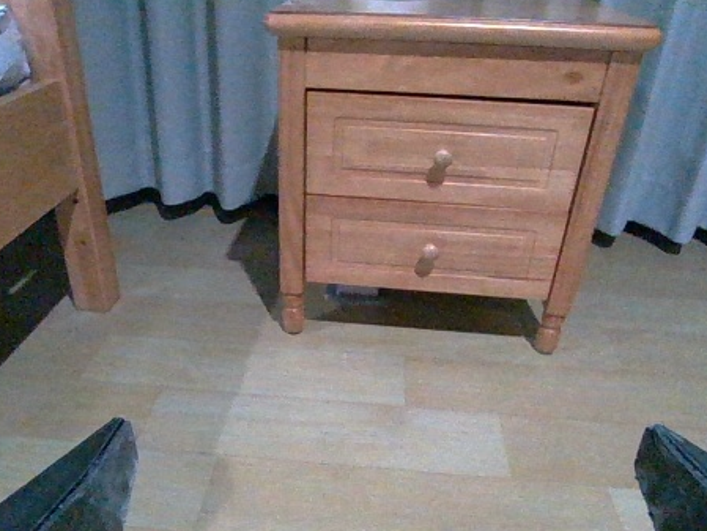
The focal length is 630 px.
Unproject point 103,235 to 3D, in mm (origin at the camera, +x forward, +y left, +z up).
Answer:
(988, 398, 47)

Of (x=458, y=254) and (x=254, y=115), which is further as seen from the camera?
(x=254, y=115)

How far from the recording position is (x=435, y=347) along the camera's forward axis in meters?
1.009

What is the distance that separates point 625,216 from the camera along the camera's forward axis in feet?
4.219

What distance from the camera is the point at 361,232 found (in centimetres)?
92.5

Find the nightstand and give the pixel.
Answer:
(454, 35)

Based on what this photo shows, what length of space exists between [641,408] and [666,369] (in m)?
0.125

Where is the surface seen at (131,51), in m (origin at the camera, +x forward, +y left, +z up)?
(1.179, 0.413, 0.396)

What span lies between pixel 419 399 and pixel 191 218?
0.740 m

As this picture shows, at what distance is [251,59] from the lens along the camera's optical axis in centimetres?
115.9

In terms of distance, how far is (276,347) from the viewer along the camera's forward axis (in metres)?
0.988

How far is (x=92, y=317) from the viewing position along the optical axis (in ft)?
3.374

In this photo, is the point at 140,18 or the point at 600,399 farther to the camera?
the point at 140,18

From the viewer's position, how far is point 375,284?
3.148 feet

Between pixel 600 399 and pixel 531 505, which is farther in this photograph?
pixel 600 399

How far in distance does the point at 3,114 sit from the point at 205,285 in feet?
1.603

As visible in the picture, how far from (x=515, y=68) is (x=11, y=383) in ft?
2.623

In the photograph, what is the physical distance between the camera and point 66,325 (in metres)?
1.004
